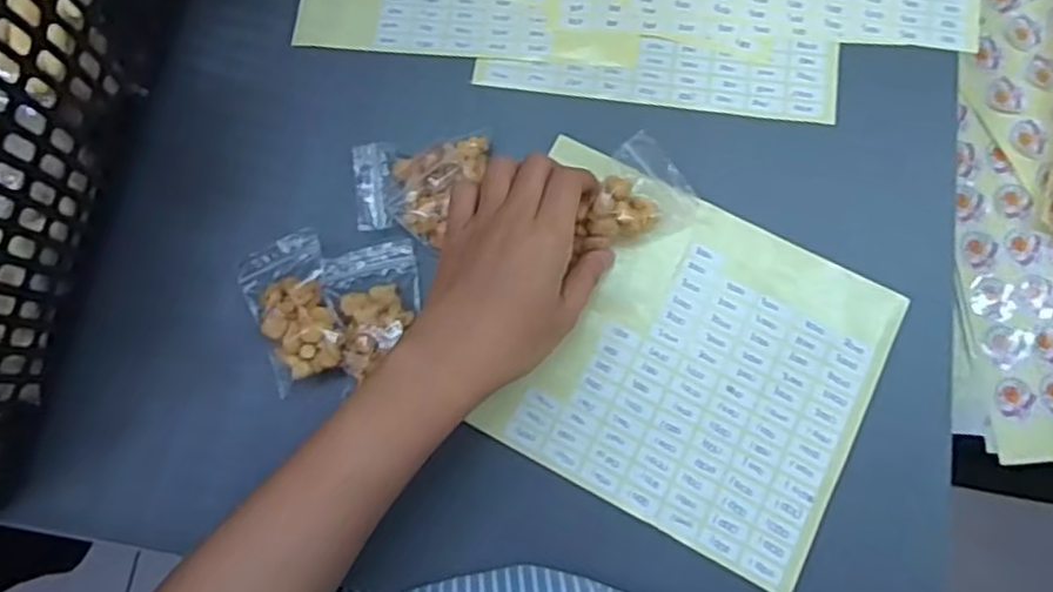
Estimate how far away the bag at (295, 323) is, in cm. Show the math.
Opposite edges: (276, 240), (325, 371)
Physical size ≈ 7.4 cm
Size in pixels = √((325 - 276)² + (371 - 240)²) = 140 px
Focal length ≈ 740 px
Distance from the camera = focal length × physical size / size in pixels = 740 × 7.4 / 140 = 39.1 cm
